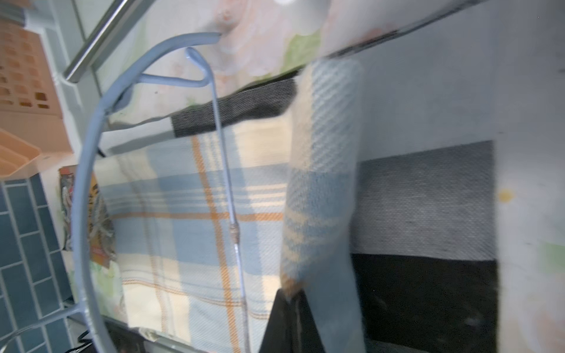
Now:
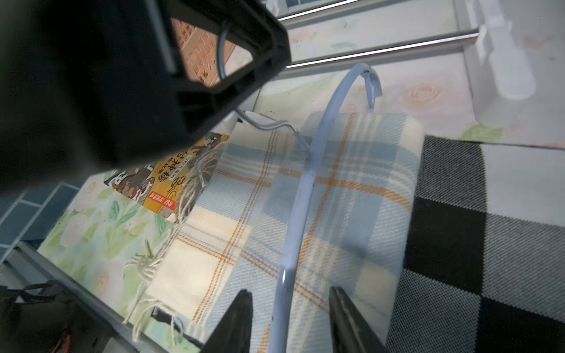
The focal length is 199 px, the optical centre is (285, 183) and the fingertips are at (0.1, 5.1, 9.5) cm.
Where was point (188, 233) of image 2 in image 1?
[127, 276]
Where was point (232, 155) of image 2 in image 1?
[111, 197]
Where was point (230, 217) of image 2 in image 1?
[143, 253]
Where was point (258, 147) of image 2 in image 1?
[121, 180]
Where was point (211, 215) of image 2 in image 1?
[131, 256]
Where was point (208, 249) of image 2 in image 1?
[146, 282]
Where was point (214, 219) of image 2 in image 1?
[135, 259]
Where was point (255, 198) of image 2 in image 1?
[149, 230]
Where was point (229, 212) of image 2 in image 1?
[139, 249]
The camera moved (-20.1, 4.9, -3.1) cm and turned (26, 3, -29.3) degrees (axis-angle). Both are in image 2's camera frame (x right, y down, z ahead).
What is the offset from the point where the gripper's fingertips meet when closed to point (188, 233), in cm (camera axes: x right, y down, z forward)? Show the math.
Same point in image 1: (127, 276)
Lens distortion: small
Corrected for the turn = (127, 276) rotated by (-26, -3, 29.3) degrees = (1, 285)
Disparity in x = 1 - 188 = -187 px
Pixels from centre = 1 - 285 = -284 px
Depth = (focal length * move right - pixels from centre * move ahead) / disparity = (199 * (-20.1) - (-284) * (-3.1)) / (-187) = (-3999.9 - 880.4) / (-187) = -4880.3 / (-187) = 26.1 cm
Right of the camera: about -12.7 cm
Down from the camera: about 6.2 cm
From the fingertips = (right, down, depth) - fingertips = (-12.7, 6.2, 26.1) - (0.1, 5.1, 9.5) = (-12.8, 1.1, 16.6) cm
Is that point where the fingertips would close? no
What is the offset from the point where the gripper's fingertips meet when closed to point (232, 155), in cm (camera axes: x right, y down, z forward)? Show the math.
Same point in image 1: (111, 197)
Lens distortion: small
Corrected for the turn = (111, 197) rotated by (-26, -3, 29.3) degrees = (79, 191)
Disparity in x = 79 - 232 = -153 px
Pixels from centre = 79 - 285 = -206 px
Depth = (focal length * move right - pixels from centre * move ahead) / disparity = (199 * (-20.1) - (-206) * (-3.1)) / (-153) = (-3999.9 - 638.6) / (-153) = -4638.5 / (-153) = 30.3 cm
Right of the camera: about -8.1 cm
Down from the camera: about -3.9 cm
From the fingertips = (right, down, depth) - fingertips = (-8.1, -3.9, 30.3) - (0.1, 5.1, 9.5) = (-8.2, -9.0, 20.8) cm
Is that point where the fingertips would close? no
